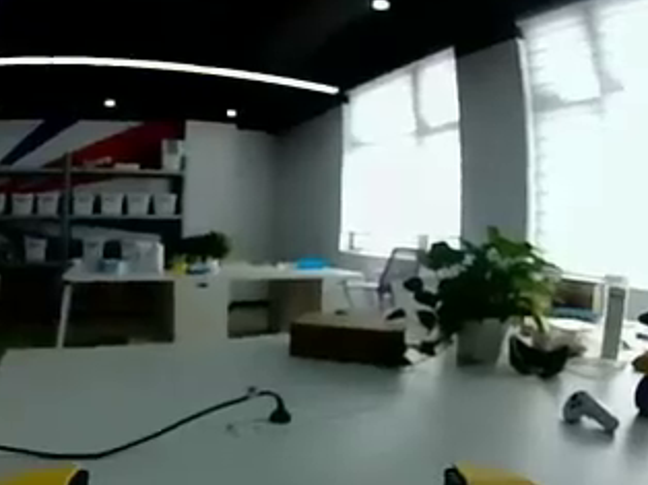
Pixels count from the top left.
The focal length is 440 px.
camera range to pixel (308,120) - 574 centimetres.
nearest to cam (pixel (531,172)|pixel (632,126)) - Pixel (632,126).
viewer distance to pixel (139,190) - 552 centimetres.
lens-to-pixel (438,455) distance - 60 centimetres.
